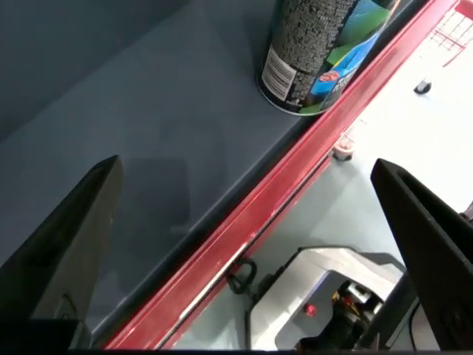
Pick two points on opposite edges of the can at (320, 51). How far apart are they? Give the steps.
Actual size ~ 5.7 cm
Endpoints: (270, 39), (361, 61)
Size in the image = sqrt((361 - 270)**2 + (61 - 39)**2) = 94 px
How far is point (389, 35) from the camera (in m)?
0.270
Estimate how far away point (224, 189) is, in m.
0.215
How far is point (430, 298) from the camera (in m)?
0.095
